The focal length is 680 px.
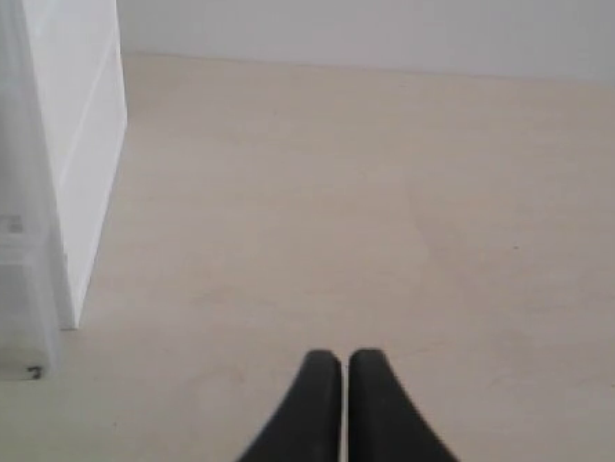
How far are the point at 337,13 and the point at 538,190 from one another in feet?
0.834

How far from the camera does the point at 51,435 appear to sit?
0.299 metres

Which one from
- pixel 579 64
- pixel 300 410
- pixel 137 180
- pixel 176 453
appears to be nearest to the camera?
pixel 300 410

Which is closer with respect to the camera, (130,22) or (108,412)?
(108,412)

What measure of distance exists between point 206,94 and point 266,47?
97 mm

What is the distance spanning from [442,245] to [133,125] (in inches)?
9.90

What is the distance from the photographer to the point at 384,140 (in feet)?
1.756

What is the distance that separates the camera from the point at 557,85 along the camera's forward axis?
2.146 ft

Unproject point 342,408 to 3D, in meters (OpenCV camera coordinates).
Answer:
(0.005, 0.025, 0.098)

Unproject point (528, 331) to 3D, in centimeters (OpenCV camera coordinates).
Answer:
(12.1, 5.5, 36.8)

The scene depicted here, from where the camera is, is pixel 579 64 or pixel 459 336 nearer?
pixel 459 336

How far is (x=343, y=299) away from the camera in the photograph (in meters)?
0.380

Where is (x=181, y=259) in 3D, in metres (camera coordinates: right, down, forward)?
(-0.072, 0.016, 0.399)

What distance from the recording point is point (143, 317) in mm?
360

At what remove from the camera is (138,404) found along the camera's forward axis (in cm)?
31.5

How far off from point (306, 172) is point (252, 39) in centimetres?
20.4

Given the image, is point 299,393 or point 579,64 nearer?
point 299,393

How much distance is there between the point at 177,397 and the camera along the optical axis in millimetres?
319

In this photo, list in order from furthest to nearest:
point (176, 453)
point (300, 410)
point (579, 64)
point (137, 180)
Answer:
point (579, 64) > point (137, 180) > point (176, 453) > point (300, 410)

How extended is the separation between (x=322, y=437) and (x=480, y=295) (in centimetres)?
31.9

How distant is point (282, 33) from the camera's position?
0.630m

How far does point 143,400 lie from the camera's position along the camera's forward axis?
317mm

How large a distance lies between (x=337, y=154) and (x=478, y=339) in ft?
0.662
